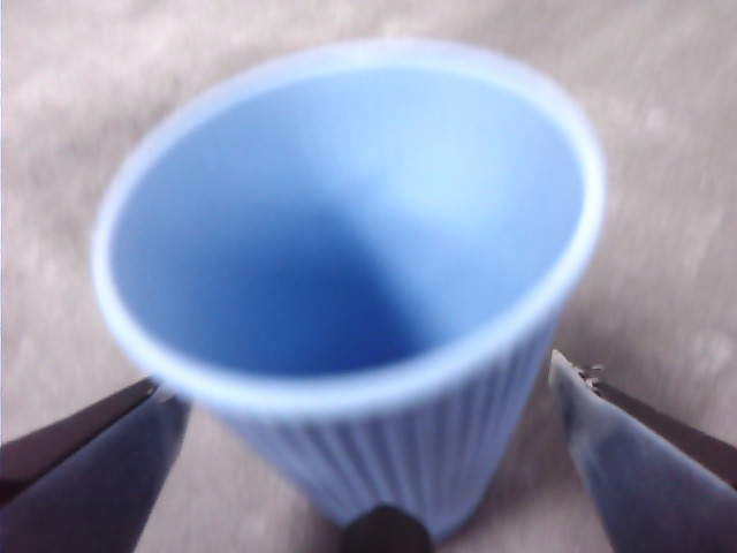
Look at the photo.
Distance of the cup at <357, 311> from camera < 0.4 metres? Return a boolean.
true
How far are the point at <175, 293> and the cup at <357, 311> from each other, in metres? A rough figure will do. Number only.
0.07
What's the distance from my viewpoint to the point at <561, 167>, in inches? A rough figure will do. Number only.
3
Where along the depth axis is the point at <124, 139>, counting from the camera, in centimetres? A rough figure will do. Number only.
31
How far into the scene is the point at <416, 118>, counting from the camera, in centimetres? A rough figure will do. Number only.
11
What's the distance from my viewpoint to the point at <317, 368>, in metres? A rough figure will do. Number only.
0.15
